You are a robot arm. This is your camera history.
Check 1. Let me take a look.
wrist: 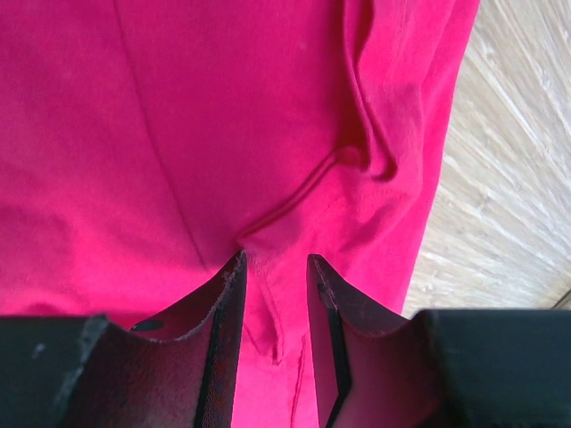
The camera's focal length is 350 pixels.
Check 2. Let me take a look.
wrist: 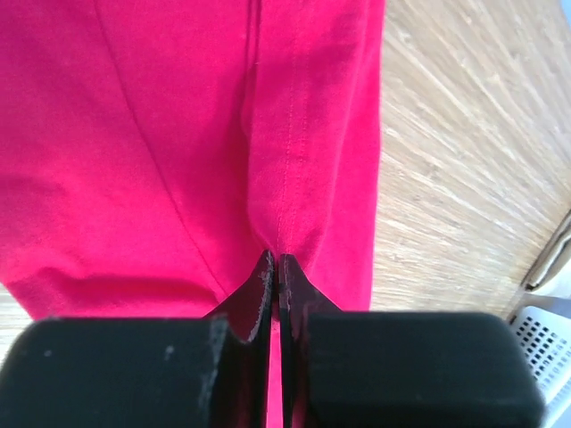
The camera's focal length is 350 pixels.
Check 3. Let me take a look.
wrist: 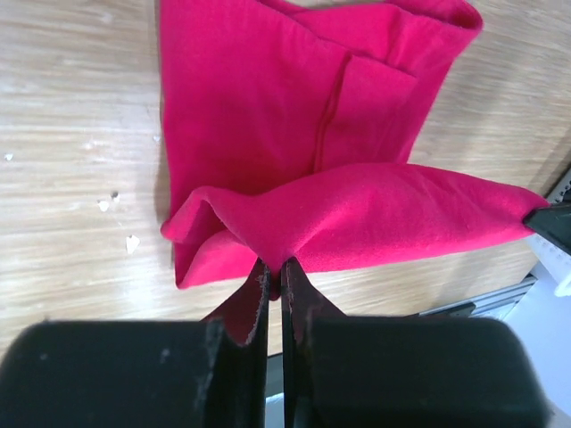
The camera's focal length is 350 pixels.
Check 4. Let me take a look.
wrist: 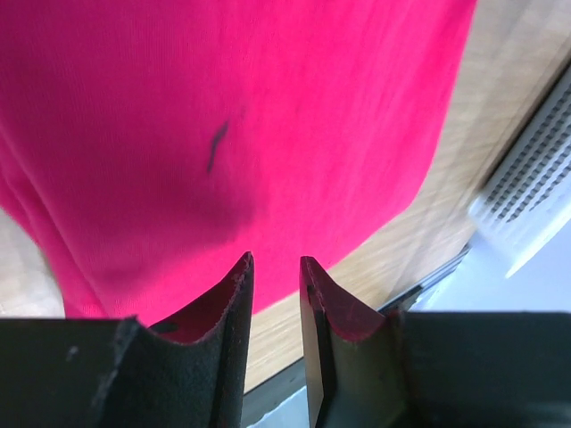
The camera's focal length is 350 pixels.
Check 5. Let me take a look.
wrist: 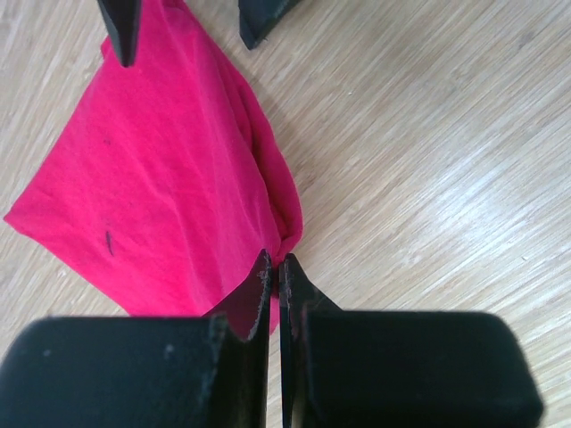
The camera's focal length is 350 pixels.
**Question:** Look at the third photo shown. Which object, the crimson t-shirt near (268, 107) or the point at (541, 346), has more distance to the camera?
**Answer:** the point at (541, 346)

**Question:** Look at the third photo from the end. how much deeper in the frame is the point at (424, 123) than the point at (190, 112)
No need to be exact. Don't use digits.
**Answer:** ten centimetres

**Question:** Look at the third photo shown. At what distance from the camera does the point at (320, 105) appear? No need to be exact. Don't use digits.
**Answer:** twenty-six centimetres

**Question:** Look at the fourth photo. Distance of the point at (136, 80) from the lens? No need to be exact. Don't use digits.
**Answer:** nine centimetres

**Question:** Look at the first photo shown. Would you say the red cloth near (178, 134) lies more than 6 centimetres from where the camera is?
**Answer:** yes

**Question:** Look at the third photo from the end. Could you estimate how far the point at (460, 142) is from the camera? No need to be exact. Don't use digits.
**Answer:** thirty-seven centimetres

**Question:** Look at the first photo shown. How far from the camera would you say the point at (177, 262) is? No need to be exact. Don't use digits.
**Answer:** fifteen centimetres

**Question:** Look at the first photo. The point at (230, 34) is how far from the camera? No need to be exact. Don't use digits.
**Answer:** eleven centimetres

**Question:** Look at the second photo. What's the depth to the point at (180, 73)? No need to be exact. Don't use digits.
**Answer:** fifteen centimetres

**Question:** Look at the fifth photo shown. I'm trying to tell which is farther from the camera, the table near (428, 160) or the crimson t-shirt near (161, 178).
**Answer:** the crimson t-shirt

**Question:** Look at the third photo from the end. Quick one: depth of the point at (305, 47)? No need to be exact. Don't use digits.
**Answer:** twenty-two centimetres

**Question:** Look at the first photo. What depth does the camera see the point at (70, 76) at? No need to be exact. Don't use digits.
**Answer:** ten centimetres

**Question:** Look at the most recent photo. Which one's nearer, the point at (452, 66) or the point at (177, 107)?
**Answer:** the point at (452, 66)

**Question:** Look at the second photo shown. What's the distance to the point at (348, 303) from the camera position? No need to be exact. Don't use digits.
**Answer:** twenty-eight centimetres

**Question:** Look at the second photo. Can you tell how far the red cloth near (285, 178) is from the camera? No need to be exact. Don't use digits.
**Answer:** nineteen centimetres

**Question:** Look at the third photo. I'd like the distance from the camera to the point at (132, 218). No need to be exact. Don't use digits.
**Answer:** twenty-six centimetres

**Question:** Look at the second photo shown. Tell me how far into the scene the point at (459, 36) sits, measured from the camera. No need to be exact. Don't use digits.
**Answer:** twenty-four centimetres

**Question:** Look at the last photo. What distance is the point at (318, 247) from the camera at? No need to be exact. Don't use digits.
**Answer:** twenty-five centimetres

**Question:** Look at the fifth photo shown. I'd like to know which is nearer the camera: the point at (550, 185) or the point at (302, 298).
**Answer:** the point at (302, 298)

